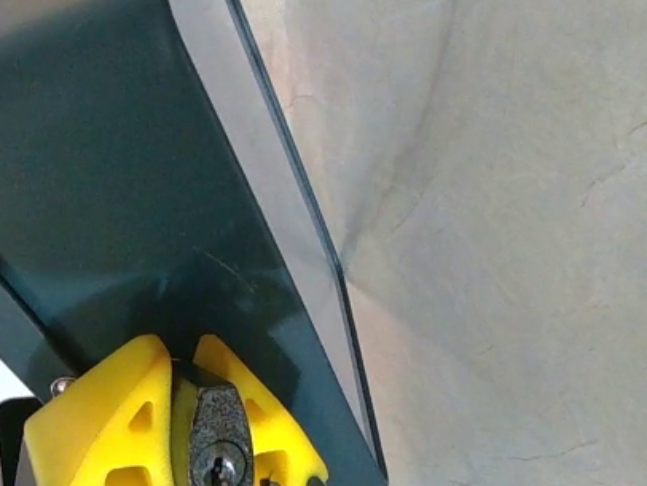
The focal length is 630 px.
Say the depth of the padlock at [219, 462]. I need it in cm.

11.5 cm.

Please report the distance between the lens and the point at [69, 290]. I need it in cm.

13.5 cm.

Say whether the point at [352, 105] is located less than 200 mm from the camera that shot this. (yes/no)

No.

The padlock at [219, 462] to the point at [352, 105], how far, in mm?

173 mm.

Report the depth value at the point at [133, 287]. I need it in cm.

13.6 cm.

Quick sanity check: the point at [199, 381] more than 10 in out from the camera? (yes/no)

No.

